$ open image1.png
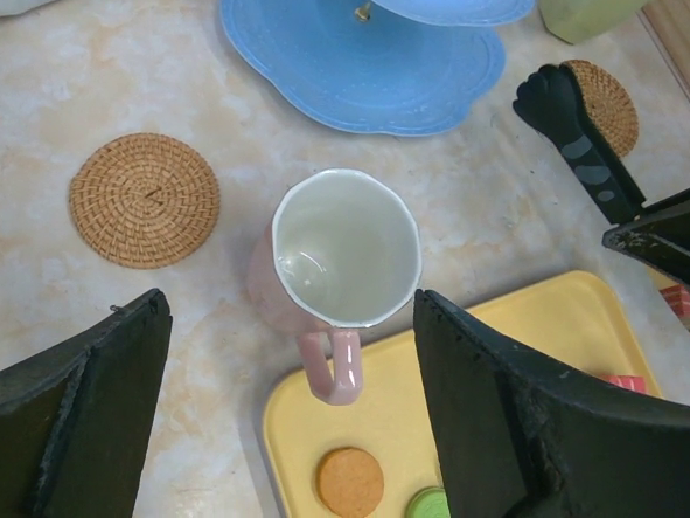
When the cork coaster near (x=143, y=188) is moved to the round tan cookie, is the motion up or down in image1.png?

down

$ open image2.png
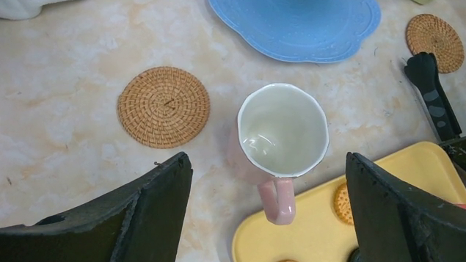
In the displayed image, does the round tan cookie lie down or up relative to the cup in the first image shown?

down

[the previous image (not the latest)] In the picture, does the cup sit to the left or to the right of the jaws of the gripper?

right

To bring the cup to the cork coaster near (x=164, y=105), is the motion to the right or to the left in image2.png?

left

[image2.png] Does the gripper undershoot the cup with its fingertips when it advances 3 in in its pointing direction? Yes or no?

Yes

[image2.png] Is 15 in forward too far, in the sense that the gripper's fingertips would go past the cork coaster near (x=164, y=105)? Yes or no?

Yes

